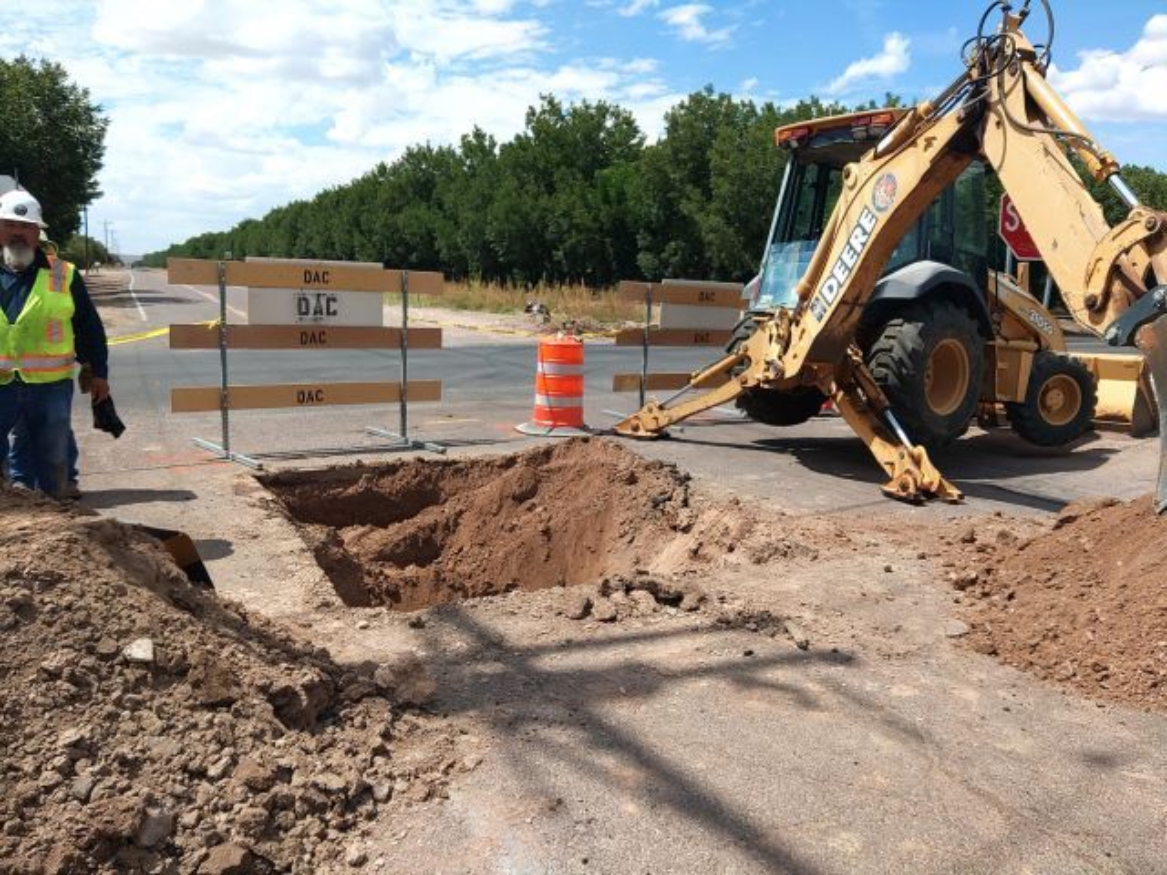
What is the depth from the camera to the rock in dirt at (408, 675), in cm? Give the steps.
Opposite edges: (386, 660), (429, 702)
Real size across the view ~ 24.6 cm
Size in pixels = sqrt((429 - 386)**2 + (702 - 660)**2) = 60 px
Focal length ~ 950 px
Distance from the camera = focal length * real size / size in pixels = 950 * 24.6 / 60 = 389.5 cm
